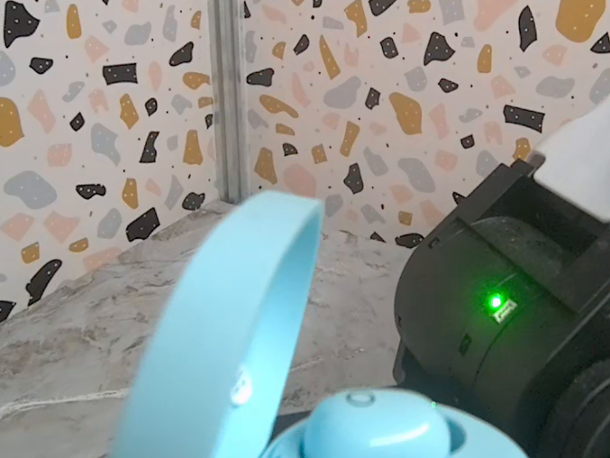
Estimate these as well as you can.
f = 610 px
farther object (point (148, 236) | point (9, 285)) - point (148, 236)
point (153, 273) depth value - 75 centimetres
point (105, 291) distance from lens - 72 centimetres
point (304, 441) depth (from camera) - 9 centimetres
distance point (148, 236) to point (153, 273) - 9 centimetres
